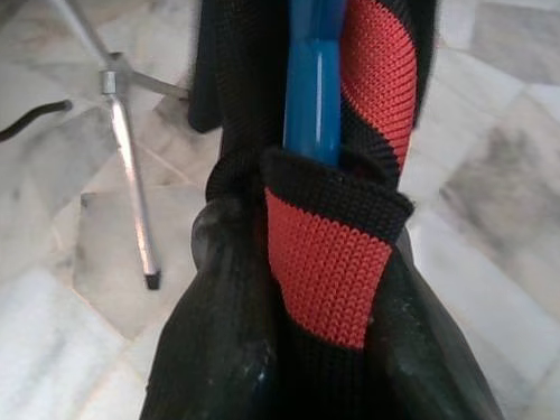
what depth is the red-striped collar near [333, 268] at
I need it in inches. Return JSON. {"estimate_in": 2.2}
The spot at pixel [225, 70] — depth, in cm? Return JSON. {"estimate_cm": 8.7}
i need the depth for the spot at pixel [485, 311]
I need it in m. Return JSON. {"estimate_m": 0.756}
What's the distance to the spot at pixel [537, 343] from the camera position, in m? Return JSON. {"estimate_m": 0.730}
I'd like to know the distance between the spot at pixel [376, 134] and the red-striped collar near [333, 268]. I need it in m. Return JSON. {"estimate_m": 0.023}
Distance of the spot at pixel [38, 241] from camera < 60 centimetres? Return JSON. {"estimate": false}
